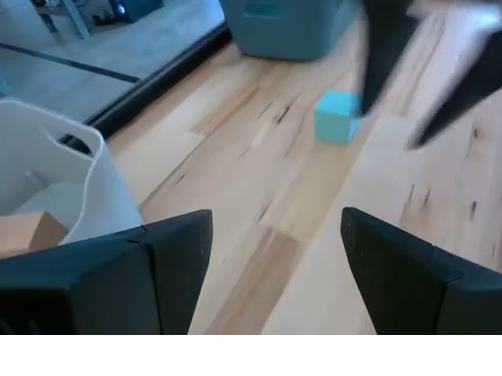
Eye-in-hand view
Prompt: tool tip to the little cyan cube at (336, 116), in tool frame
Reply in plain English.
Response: 5.7 centimetres to the right, 1.4 centimetres up and 13.7 centimetres forward to get there.

